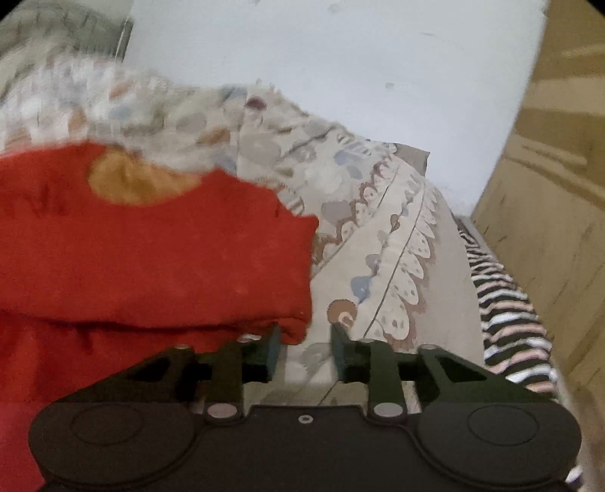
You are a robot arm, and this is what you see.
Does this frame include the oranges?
no
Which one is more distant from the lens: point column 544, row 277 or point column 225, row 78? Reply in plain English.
Point column 225, row 78 sits farther back.
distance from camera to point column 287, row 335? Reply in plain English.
It's roughly 18.3 centimeters from the lens.
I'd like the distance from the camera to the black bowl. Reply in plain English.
I'd need a view that shows the black bowl, and this one doesn't.
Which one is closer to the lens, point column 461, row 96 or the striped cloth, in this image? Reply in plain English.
The closer one is the striped cloth.
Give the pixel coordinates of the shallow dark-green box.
This image doesn't seem to have a shallow dark-green box in it.
